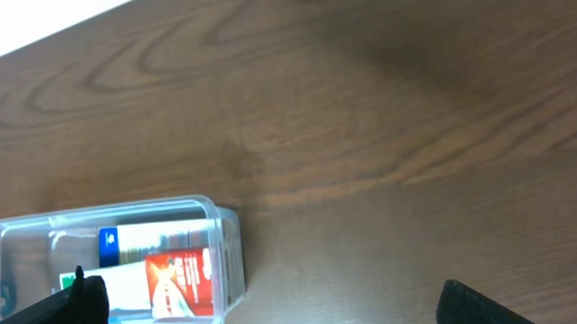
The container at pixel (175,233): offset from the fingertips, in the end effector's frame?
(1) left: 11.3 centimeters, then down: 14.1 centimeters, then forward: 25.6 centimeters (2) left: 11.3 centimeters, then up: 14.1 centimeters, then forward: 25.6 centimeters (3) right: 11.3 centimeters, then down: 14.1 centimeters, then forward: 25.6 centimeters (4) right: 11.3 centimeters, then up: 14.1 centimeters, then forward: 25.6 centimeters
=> 1
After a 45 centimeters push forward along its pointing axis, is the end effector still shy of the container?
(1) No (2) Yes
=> 1
